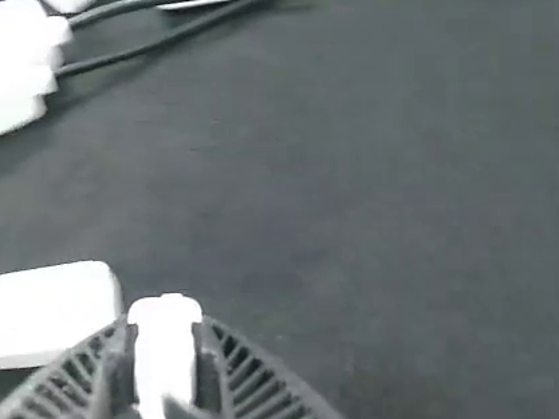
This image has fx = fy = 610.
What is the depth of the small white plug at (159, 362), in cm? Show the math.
True size ~ 1.2 cm
Edges: (134, 362), (196, 362)
Apparent size = 196 - 134 = 62 px
Distance = focal length * true size / apparent size = 610 * 1.2 / 62 = 11.8 cm
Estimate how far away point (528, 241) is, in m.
0.218
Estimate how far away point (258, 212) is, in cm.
22.7
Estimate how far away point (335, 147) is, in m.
0.237
